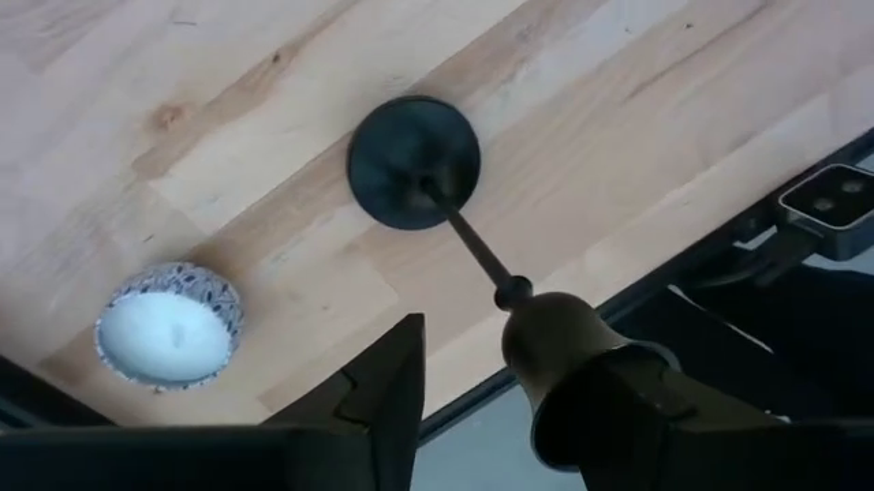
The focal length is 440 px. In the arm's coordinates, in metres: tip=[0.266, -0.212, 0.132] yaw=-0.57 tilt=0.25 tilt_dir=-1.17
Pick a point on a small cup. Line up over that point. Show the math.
Small cup: at (559, 347)
Where the gripper would land: (409, 171)
Offset right in the image ~ 0.006 m
Offset up in the image ~ 0.015 m (measured parallel to the ground, though from here the point appears below the landing spot)
Image right, in the arm's axes = (cos(yaw), sin(yaw)) = (cos(-0.57), sin(-0.57)) = (0.842, -0.540)
Image up, in the arm's axes = (-sin(yaw), cos(yaw)) = (0.540, 0.842)
Move = offset right * image right + offset up * image up = 0.006 * (0.842, -0.540) + 0.015 * (0.540, 0.842) = (0.013, 0.009) m
Goal = tip + move = (0.266, -0.212) + (0.013, 0.009) = (0.279, -0.203) m
Distance to move = sqrt(0.013**2 + 0.009**2) = 0.016 m
Already lined up (within 0.02 m)? 0.016 < 0.02, so yes
